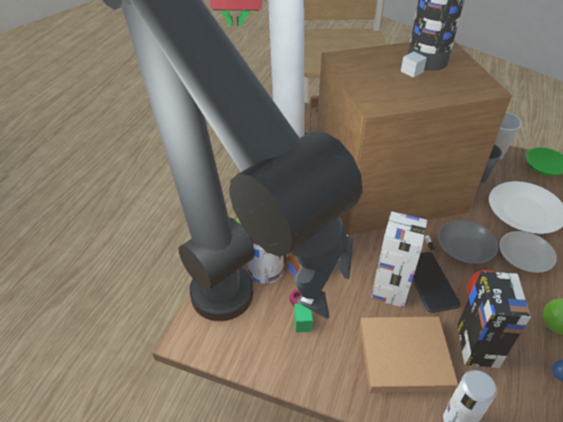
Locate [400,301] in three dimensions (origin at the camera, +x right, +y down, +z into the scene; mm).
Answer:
(242, 185, 1046)

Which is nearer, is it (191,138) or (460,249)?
(191,138)

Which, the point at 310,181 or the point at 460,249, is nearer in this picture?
the point at 310,181

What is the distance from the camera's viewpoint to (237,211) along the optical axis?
0.564 metres

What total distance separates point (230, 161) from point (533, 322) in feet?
5.757

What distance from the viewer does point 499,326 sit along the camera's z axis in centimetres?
86.9

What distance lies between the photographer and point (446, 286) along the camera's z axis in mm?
1086

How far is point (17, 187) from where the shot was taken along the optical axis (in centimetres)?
239.9

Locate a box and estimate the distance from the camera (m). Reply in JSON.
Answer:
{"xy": [406, 355], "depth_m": 0.951}

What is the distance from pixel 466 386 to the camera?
0.794 metres

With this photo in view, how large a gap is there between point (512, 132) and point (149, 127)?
193.6 centimetres

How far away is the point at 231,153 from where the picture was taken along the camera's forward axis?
56.8cm

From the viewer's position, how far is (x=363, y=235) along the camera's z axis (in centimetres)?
119.8

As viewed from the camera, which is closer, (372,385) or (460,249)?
(372,385)

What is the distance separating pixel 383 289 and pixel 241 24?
69.7 cm

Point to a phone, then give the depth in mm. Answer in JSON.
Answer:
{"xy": [434, 285], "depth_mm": 1087}

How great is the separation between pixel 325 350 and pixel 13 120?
2475 millimetres

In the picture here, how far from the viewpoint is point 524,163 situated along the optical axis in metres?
1.386

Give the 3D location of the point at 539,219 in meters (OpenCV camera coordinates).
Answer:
(0.617, 0.020, 1.233)
